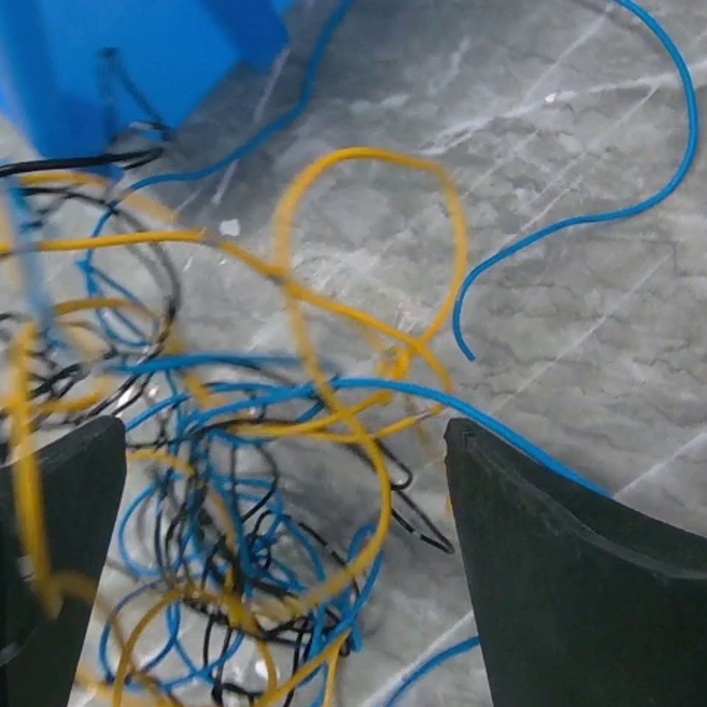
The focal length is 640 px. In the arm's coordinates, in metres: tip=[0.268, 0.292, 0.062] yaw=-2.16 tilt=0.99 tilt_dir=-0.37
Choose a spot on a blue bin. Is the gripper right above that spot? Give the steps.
Blue bin: at (40, 43)
Spot straight below the gripper: (339, 424)
Offset right in the picture ≈ -0.046 m
Offset up in the picture ≈ 0.086 m
Picture right, in the arm's axes = (cos(yaw), sin(yaw)) = (cos(-2.16), sin(-2.16)) = (-0.556, -0.831)
Picture up, in the arm's axes = (-sin(yaw), cos(yaw)) = (0.831, -0.556)
Move = offset right × picture right + offset up × picture up = -0.046 × (-0.556, -0.831) + 0.086 × (0.831, -0.556) = (0.097, -0.010) m
New position = tip + move = (0.268, 0.292) + (0.097, -0.010) = (0.365, 0.282) m
Length of the move = √(0.097² + (-0.010)²) = 0.098 m
Lined up (within 0.02 m)? 0.098 ≥ 0.02, so no
